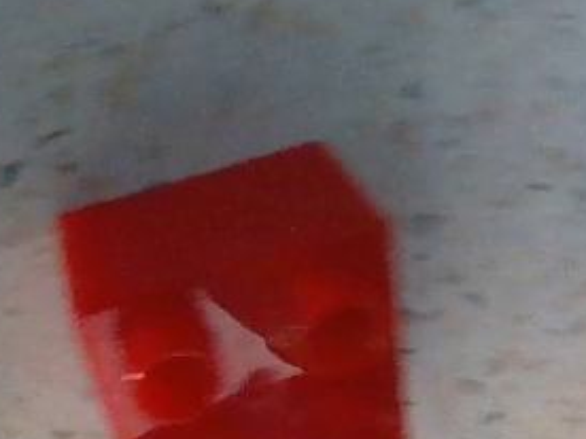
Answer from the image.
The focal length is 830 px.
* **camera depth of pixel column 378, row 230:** 79 mm
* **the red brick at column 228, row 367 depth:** 78 mm
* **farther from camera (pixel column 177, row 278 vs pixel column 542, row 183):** pixel column 542, row 183
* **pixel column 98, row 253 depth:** 81 mm
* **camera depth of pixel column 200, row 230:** 82 mm
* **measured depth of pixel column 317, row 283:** 77 mm
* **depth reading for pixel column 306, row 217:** 81 mm
